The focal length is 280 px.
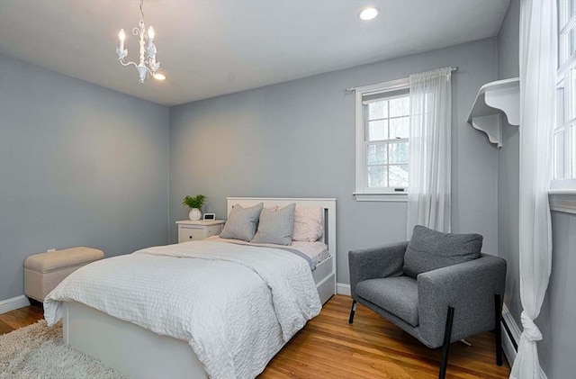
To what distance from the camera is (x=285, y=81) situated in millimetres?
3533

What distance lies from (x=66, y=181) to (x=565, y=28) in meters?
4.44

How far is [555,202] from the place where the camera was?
4.11 feet

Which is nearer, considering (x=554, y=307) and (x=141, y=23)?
(x=554, y=307)

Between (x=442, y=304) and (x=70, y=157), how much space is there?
405 cm

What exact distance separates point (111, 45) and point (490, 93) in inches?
127

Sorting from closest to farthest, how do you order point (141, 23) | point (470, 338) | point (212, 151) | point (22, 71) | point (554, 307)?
point (554, 307) < point (141, 23) < point (470, 338) < point (22, 71) < point (212, 151)

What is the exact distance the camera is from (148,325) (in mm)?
1523

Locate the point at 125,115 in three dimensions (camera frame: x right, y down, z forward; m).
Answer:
(-2.30, -1.05, 3.92)

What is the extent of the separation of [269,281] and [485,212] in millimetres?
2086

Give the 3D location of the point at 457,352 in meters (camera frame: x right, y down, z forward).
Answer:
(1.23, 1.18, 2.00)

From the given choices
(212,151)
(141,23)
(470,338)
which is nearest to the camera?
(141,23)

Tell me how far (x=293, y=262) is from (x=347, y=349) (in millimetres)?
741

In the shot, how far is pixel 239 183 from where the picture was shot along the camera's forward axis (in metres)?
3.92

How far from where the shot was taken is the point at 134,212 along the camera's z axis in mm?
4023

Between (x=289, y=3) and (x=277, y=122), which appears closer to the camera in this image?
(x=289, y=3)

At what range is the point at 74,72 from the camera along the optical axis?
10.5 feet

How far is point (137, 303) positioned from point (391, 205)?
2437 mm

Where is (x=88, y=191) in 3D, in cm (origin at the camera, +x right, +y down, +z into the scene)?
(-252, 2, 349)

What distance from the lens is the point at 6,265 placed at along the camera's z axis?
9.16ft

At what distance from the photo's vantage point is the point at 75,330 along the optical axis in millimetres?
1964

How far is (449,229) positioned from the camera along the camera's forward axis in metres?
2.61

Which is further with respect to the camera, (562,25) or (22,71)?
(22,71)
